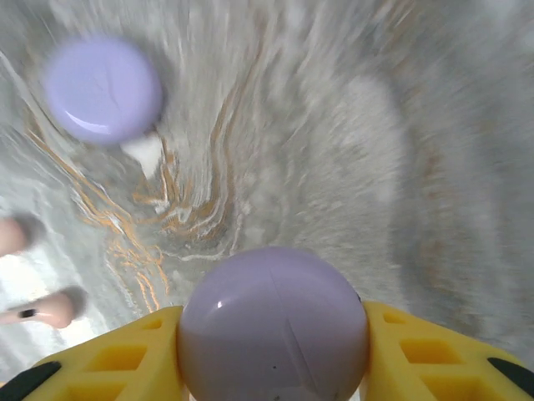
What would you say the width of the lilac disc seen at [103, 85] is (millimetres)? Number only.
49
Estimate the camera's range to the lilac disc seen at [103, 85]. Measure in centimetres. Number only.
14.1
